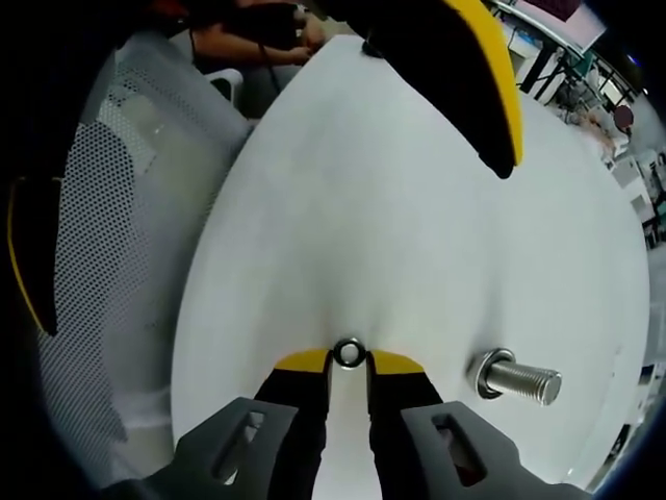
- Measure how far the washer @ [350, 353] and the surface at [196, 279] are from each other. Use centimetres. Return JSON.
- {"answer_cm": 11.8}
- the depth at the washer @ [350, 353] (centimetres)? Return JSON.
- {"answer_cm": 12.2}
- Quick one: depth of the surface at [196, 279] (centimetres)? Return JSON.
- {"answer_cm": 13.4}
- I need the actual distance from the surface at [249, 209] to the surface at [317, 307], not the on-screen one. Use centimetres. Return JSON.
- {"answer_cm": 8.4}
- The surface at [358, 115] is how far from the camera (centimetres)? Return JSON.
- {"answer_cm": 17.1}
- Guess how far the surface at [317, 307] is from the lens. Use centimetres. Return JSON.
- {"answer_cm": 12.9}
